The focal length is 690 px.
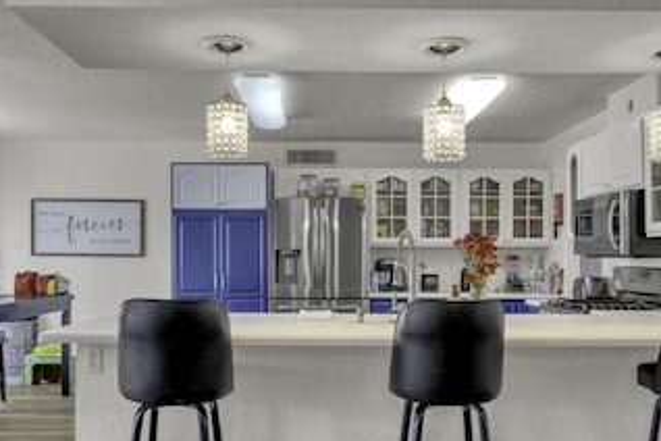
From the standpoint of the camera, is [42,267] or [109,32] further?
[42,267]

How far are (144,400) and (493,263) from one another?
1.51 metres

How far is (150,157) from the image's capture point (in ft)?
21.7

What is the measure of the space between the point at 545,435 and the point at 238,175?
12.7ft

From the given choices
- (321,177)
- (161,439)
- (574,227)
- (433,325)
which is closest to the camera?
(433,325)

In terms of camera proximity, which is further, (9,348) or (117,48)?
(9,348)

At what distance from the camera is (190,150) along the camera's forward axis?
6652 mm

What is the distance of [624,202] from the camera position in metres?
4.24

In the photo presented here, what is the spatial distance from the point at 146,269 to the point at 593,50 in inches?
191

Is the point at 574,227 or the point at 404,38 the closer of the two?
the point at 404,38

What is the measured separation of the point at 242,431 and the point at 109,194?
168 inches

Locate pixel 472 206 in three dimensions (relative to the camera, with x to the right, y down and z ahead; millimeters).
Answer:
(1259, -112, 6158)

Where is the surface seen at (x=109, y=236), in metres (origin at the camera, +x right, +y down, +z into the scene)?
(-2.08, 0.15, 6.55)

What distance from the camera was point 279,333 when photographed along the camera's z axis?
2691 millimetres

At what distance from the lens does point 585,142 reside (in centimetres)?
481

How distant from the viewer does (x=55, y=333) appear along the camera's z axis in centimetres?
264

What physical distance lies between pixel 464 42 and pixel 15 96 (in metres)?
3.46

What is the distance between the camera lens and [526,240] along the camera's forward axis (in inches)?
242

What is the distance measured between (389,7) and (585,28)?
28.4 inches

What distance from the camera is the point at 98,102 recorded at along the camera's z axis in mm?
5087

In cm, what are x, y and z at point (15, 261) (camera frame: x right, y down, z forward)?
(-299, 39, 658)

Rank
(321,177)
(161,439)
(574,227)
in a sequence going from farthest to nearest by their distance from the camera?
(321,177) → (574,227) → (161,439)

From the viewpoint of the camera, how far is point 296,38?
2.62 m
